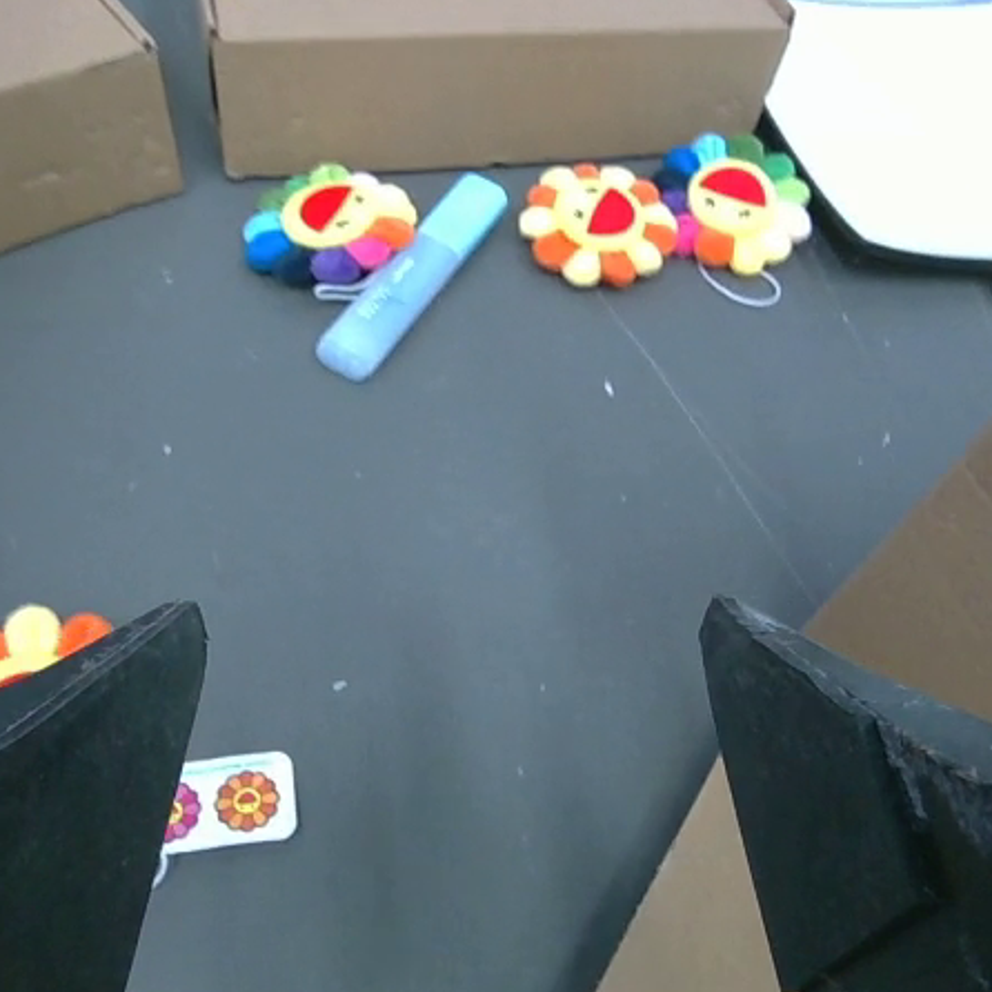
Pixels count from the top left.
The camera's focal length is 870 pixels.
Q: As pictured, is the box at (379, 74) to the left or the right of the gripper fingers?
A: left
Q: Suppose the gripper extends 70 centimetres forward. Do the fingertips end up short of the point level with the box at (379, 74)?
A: no
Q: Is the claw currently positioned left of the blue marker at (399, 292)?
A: no
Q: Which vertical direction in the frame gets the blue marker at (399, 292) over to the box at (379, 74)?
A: up
